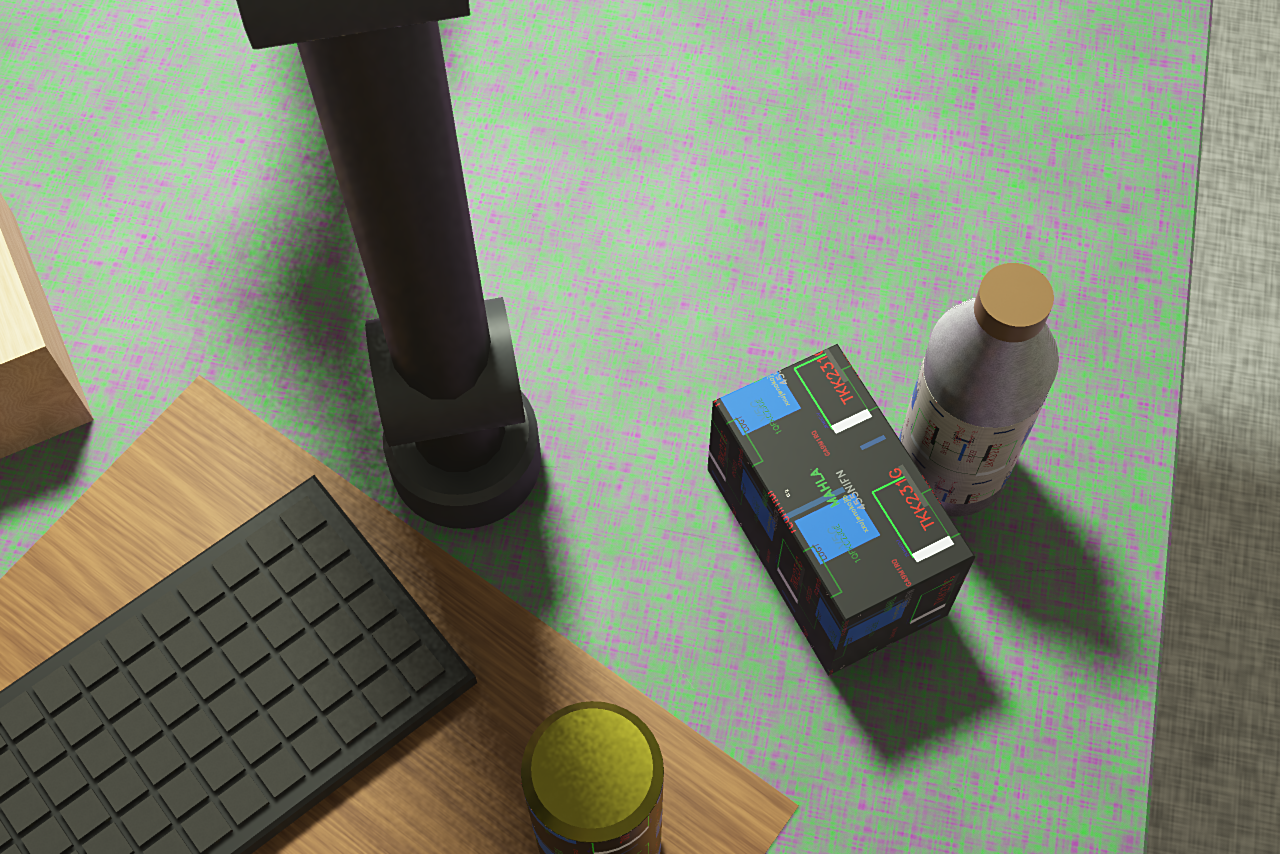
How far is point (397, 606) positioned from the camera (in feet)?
2.530

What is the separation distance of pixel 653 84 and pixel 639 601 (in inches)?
11.94

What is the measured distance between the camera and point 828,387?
754 millimetres

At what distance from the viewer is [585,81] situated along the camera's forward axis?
0.924 metres

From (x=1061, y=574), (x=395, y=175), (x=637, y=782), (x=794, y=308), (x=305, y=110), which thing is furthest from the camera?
(x=305, y=110)

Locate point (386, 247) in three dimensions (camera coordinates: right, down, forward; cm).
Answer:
(-8.9, -6.3, 58.8)

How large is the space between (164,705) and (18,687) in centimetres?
6.9

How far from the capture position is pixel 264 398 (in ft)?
2.743

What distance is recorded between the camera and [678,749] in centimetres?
75.5

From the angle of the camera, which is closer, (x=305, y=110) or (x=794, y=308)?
(x=794, y=308)

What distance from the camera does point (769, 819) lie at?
741 mm

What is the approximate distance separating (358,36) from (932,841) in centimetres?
44.7

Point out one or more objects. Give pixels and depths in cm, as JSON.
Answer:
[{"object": "bottle", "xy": [982, 388], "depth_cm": 70.0}, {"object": "box", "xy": [835, 508], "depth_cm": 72.7}]

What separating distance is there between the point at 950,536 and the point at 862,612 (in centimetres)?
5.3

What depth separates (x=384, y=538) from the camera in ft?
2.629

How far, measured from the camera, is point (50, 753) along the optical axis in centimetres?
73.8

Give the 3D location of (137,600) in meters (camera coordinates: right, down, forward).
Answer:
(-0.233, 0.080, 0.773)

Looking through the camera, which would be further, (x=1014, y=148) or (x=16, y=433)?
(x=1014, y=148)
